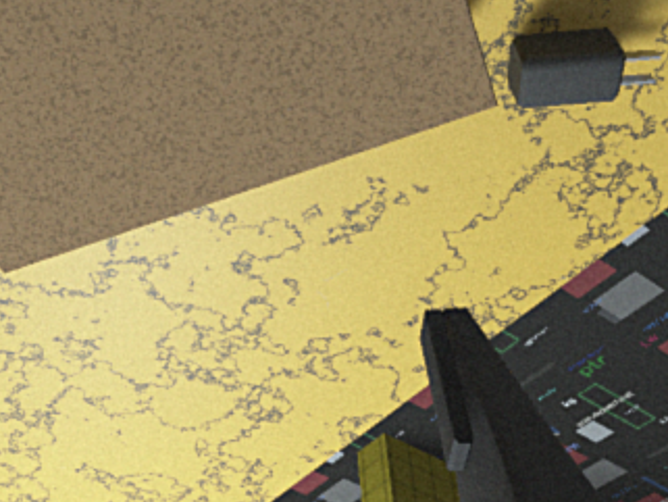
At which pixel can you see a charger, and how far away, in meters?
(571, 67), 0.399 meters

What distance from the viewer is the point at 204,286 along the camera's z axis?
1.709 ft

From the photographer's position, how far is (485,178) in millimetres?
477

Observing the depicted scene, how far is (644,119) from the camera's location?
45.7 cm

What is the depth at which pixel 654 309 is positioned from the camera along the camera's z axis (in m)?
1.49

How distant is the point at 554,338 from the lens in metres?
1.53

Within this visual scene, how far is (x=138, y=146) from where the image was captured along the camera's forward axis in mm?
359

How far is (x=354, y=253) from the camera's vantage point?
50.9cm

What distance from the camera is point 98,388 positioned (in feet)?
1.91
